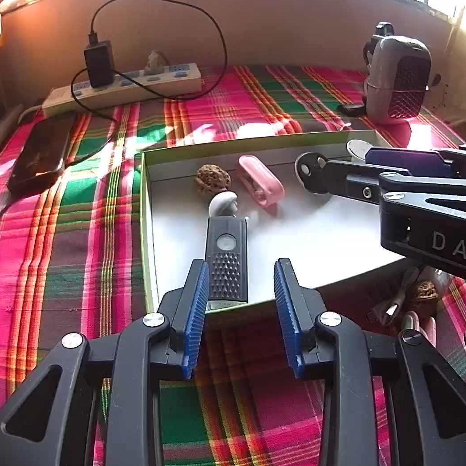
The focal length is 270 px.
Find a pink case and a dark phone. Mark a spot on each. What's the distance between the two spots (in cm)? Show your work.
Pink case: pixel (261, 180), depth ~ 22.1 cm
Dark phone: pixel (42, 155), depth ~ 25.6 cm
Offset across the image ~ 24.9 cm
Depth offset = 25.6 - 22.1 = 3.5 cm
Distance = sqrt(offset across the image**2 + depth offset**2) = sqrt(24.9**2 + 3.5**2) = 25.1 cm
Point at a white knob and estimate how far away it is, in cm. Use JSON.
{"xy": [222, 204], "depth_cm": 20.1}
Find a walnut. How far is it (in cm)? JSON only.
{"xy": [212, 180], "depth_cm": 21.4}
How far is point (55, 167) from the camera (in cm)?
24.0
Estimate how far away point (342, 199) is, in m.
0.24
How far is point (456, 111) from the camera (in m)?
0.57
